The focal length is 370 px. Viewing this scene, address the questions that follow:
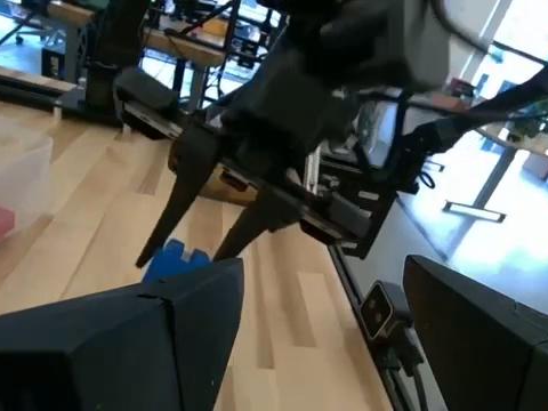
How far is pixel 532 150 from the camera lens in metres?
3.044

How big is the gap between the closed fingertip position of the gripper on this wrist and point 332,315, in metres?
0.294

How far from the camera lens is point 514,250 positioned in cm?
310.2

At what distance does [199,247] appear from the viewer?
1.391 feet

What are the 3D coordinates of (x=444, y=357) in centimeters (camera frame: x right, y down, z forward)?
(3.9, 3.5, 8.2)

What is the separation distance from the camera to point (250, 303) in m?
0.367

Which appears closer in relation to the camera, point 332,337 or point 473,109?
point 332,337

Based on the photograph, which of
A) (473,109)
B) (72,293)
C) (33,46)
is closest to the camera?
(72,293)

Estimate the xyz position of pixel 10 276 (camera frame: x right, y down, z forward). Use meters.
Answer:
(-0.219, 0.059, 0.314)

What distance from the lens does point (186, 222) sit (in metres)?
0.461

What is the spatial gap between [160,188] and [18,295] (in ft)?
0.781

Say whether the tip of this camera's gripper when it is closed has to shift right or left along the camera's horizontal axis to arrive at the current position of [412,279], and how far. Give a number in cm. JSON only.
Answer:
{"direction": "right", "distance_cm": 2.2}

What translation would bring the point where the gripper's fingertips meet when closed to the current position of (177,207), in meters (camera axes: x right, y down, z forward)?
(-0.074, -0.019, 0.120)

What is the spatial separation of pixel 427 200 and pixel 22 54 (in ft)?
13.020

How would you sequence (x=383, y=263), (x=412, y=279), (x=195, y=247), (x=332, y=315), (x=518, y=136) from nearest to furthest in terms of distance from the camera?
(x=412, y=279) < (x=332, y=315) < (x=195, y=247) < (x=383, y=263) < (x=518, y=136)

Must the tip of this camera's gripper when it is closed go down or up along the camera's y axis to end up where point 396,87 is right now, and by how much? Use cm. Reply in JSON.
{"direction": "up", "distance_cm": 8.8}

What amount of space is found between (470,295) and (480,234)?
3.614 meters

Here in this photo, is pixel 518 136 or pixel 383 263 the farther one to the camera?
pixel 518 136

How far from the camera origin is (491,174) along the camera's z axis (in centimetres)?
340.4

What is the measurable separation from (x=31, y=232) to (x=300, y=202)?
28.3 cm

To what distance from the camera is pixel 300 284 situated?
0.415 metres

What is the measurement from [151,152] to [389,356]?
46.5 cm

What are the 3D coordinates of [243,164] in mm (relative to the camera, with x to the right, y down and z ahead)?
(-19, -26, 241)

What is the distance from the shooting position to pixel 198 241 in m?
0.432

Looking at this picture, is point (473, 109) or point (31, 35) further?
point (31, 35)

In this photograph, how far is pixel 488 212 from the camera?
354.9 centimetres

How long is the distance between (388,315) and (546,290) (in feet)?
9.868
